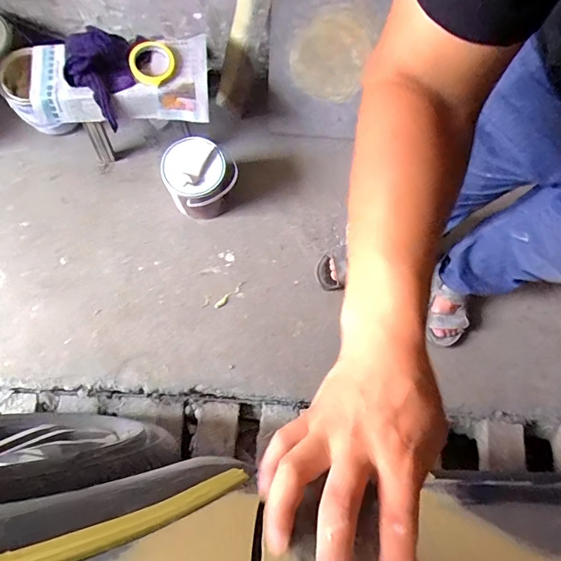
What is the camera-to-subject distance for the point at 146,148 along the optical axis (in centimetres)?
118.5

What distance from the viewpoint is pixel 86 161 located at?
1.14m

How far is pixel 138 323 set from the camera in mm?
1100

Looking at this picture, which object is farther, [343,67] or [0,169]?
[0,169]

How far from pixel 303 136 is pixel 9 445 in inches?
39.02

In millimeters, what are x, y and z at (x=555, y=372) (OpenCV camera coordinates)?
(736, 246, 1118)

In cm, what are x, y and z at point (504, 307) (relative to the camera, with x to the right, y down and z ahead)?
(64.5, 7.9, 120.7)

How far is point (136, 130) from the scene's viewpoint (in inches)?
42.40

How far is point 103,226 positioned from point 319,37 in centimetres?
72.6

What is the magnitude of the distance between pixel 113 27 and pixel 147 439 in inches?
41.15

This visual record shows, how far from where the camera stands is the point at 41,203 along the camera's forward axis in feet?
3.72

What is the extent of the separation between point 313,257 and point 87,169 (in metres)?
0.66

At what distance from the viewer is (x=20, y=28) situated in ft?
3.64

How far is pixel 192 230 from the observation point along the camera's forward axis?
3.784 feet

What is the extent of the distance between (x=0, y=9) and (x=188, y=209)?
2.222ft

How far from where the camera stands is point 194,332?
108.8cm

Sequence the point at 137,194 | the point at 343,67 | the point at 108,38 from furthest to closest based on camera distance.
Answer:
1. the point at 137,194
2. the point at 343,67
3. the point at 108,38

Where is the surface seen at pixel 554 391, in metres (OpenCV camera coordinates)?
(0.718, 0.292, 1.095)

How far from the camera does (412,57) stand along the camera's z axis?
28.2 centimetres

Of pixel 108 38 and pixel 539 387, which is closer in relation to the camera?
pixel 108 38

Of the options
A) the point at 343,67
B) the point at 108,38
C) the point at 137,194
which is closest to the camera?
the point at 108,38

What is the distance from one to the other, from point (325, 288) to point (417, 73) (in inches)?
33.00
